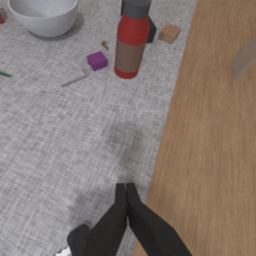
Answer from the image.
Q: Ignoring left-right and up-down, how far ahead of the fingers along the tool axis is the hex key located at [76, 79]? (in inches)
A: 5 in
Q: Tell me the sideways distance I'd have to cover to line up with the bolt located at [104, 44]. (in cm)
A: 3 cm to the left
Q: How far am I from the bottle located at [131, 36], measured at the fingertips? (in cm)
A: 18 cm
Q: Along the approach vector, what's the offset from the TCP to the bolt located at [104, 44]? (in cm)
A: 17 cm
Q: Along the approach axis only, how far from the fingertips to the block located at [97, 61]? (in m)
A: 0.13 m
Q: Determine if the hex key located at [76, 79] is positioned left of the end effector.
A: yes
